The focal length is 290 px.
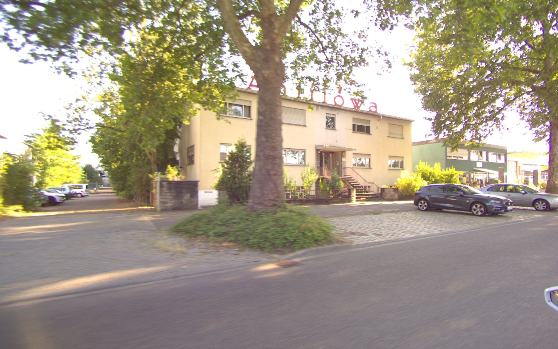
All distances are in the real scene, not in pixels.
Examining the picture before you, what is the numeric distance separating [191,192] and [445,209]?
44.5 ft

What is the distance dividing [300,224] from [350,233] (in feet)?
7.64

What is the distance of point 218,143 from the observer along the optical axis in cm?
2032

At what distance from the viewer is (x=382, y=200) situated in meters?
20.9

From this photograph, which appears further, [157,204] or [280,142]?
[157,204]

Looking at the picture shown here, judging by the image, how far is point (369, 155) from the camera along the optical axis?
28.1 m

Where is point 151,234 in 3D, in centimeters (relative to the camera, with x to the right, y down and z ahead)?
(-396, 169, 876)

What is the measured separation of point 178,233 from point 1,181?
7.35m

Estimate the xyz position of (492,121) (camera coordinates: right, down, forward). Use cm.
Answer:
(1627, -406, 2206)

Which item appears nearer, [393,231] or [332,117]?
[393,231]

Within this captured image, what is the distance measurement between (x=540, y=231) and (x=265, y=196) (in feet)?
28.4

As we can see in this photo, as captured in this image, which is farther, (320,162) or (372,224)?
(320,162)

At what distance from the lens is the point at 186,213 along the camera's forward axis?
13685mm

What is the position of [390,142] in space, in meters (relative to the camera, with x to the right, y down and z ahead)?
(11.36, -3.44, 29.71)

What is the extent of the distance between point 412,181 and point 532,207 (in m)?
8.00

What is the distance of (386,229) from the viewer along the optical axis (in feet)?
31.5

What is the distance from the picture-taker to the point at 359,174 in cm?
2727

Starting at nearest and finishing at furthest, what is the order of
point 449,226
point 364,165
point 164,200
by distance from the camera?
point 449,226
point 164,200
point 364,165

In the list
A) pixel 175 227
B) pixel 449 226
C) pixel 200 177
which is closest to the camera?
pixel 175 227

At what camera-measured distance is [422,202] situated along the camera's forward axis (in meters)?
15.5

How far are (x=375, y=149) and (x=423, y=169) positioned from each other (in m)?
4.77

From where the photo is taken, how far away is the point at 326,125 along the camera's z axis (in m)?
28.3

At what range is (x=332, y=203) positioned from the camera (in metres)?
19.0
